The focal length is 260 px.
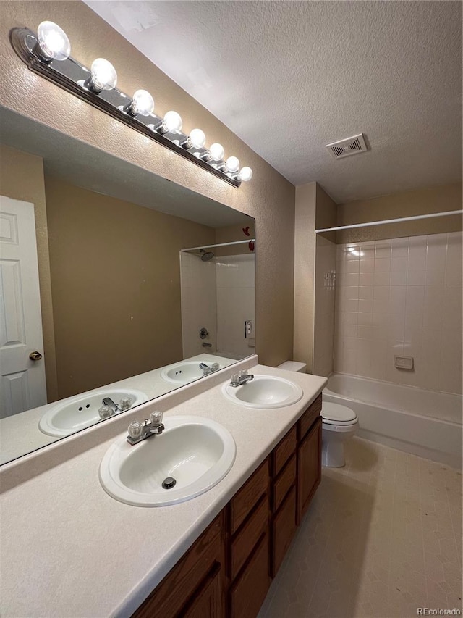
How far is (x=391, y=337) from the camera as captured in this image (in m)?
2.69

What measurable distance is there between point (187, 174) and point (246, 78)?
50 cm

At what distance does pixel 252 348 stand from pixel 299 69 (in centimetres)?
154

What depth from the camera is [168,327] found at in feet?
4.17

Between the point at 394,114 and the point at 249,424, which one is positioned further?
the point at 394,114

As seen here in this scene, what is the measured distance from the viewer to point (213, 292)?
154 centimetres

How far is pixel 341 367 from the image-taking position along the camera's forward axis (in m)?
2.97

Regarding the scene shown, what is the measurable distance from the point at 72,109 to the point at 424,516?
2.70m

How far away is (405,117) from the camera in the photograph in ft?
4.72

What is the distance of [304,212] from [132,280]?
1.79 metres

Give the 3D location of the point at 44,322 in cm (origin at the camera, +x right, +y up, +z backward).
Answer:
(-62, -5, -85)

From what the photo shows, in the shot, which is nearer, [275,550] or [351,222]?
[275,550]

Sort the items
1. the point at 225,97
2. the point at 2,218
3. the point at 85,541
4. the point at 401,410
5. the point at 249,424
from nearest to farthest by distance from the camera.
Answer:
1. the point at 85,541
2. the point at 2,218
3. the point at 249,424
4. the point at 225,97
5. the point at 401,410

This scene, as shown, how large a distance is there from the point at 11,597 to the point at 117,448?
42 centimetres

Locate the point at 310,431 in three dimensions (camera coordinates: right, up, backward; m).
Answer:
(0.44, -0.68, -1.44)

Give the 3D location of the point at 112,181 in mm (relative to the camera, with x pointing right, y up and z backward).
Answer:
(-476, 510, -1026)

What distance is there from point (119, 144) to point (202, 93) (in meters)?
0.58

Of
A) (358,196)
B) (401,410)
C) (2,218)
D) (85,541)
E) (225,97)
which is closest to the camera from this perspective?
(85,541)

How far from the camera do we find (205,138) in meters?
1.37

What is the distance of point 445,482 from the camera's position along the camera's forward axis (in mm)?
1859

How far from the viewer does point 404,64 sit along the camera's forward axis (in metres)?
1.11

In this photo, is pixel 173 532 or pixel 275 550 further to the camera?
pixel 275 550

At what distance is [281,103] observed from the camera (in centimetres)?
134
